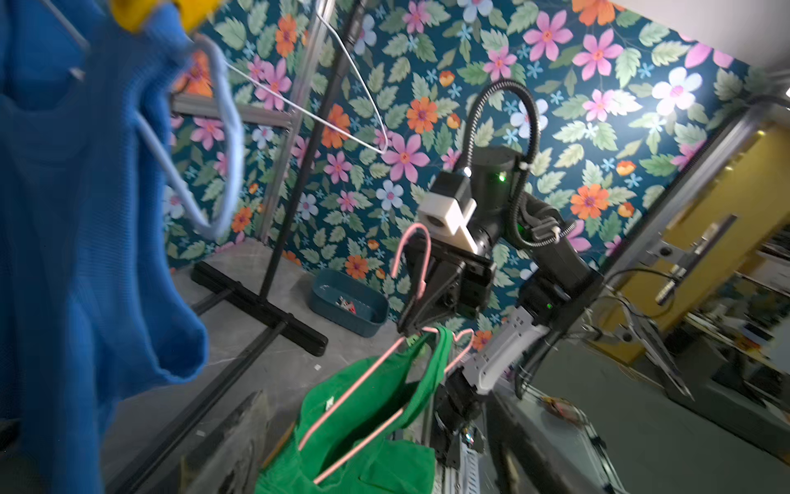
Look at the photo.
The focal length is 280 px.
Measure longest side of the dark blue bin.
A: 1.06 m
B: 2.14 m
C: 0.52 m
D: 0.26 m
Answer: D: 0.26 m
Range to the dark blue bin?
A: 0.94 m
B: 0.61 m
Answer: A: 0.94 m
